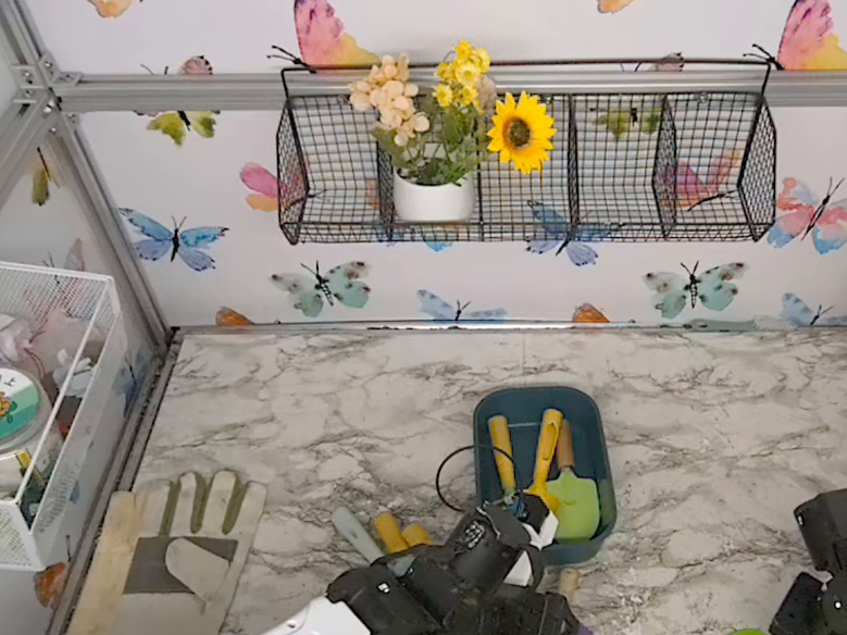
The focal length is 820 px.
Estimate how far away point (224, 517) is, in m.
1.016
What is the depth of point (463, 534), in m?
0.630
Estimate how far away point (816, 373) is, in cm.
119.0
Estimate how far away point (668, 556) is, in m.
1.002
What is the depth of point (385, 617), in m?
0.580
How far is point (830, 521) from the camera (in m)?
0.745
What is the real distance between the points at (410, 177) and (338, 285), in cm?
30.9
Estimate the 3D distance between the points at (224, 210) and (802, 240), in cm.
79.9
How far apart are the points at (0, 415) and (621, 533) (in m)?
0.671
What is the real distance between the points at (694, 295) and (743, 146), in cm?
28.6
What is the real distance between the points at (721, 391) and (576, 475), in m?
0.269
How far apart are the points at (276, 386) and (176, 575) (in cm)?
32.4
